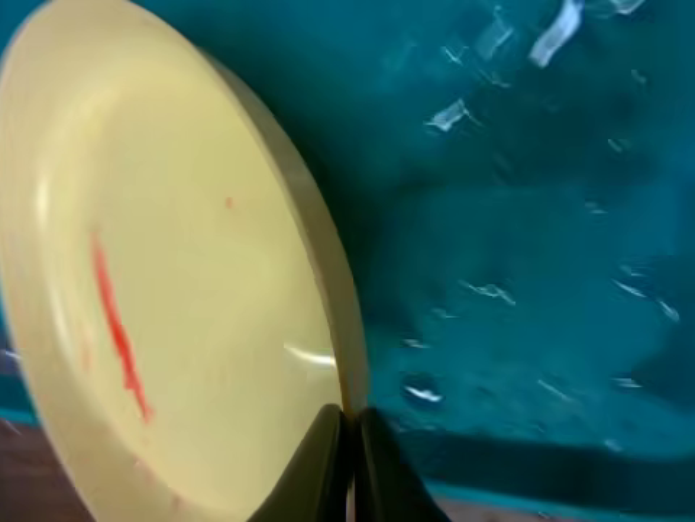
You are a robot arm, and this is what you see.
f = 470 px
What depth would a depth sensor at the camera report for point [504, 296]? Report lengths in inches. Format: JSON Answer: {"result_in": 5.8}
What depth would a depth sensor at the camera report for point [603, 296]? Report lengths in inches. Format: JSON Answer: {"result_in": 5.5}
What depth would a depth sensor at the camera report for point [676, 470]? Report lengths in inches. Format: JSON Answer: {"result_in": 5.7}
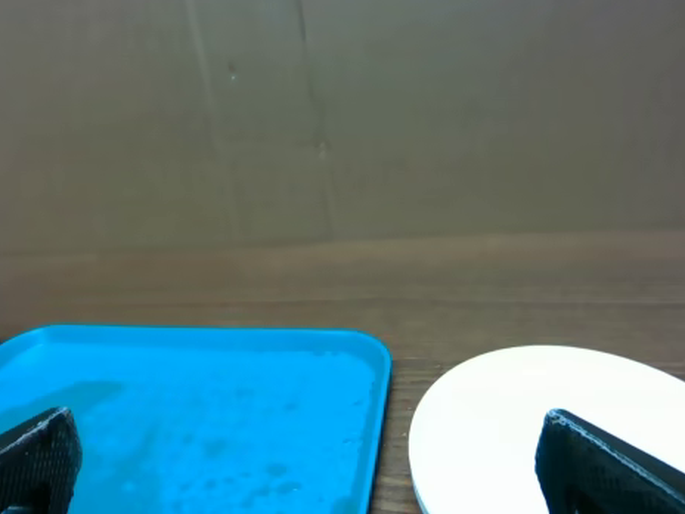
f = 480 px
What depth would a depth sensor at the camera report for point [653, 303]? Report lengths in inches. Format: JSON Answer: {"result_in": 17.2}
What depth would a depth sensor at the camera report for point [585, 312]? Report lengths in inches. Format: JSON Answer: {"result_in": 17.2}
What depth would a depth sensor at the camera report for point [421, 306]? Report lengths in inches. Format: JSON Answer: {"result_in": 18.9}
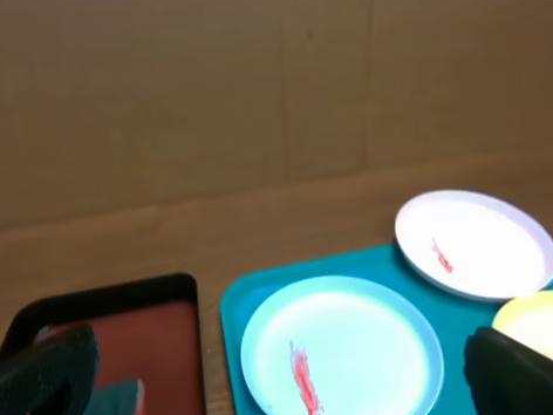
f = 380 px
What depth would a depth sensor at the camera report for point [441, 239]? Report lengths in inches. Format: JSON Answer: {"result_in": 19.3}
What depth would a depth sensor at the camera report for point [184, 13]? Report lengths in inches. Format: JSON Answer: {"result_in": 20.6}
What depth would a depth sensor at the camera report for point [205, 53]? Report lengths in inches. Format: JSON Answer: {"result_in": 21.8}
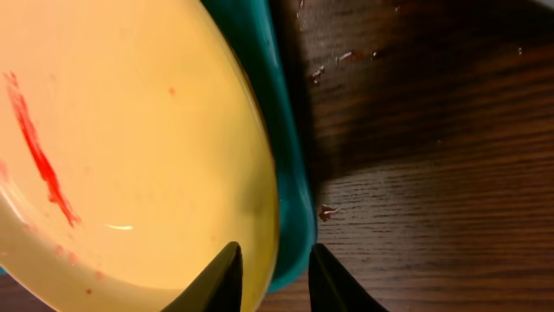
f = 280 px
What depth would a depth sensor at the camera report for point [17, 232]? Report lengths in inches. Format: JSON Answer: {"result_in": 6.7}
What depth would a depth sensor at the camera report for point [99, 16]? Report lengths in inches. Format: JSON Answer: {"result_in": 3.9}
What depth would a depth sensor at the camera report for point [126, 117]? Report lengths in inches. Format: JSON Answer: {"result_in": 4.5}
